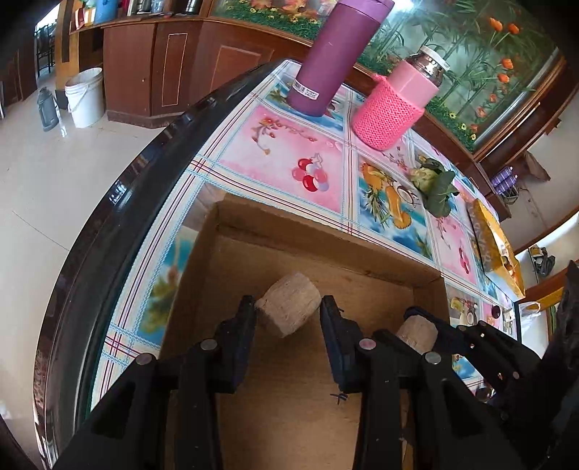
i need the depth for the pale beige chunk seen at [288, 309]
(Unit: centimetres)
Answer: Roughly 11.0 cm.
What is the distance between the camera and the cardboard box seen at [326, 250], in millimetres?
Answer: Roughly 158 mm.
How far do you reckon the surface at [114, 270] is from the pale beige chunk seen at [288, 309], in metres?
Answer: Roughly 0.115 m.
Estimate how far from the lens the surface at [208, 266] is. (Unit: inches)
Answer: Roughly 5.4 in.
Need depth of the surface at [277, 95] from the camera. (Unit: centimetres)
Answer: Roughly 27.5 cm.
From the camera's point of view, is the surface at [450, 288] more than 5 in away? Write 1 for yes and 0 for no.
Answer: 1
